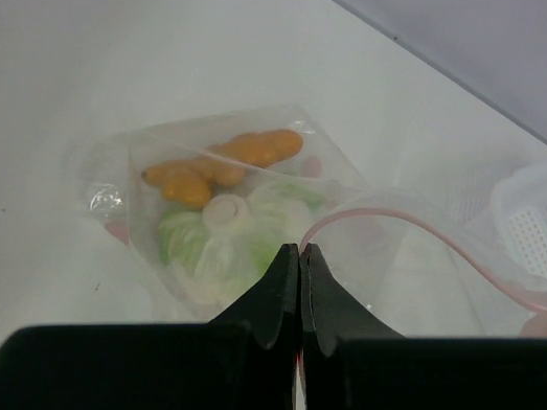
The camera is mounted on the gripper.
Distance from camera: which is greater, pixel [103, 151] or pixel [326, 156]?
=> pixel [326, 156]
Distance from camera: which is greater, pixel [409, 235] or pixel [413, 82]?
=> pixel [413, 82]
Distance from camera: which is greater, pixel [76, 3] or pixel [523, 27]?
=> pixel [523, 27]
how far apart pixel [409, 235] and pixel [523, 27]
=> 31.4 cm
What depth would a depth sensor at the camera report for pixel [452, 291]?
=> 44.4 cm
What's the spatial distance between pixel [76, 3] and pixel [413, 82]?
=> 40.0 cm
